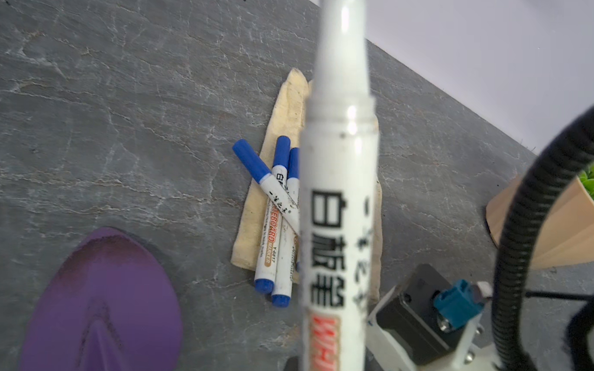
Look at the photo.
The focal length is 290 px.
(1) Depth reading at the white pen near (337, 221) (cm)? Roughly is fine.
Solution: about 5 centimeters
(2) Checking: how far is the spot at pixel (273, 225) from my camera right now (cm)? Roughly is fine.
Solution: about 23 centimeters
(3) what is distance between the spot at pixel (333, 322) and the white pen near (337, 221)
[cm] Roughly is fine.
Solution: about 2 centimeters
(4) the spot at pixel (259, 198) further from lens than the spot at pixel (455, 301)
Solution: yes
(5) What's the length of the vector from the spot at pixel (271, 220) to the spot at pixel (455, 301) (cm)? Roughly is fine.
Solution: about 14 centimeters
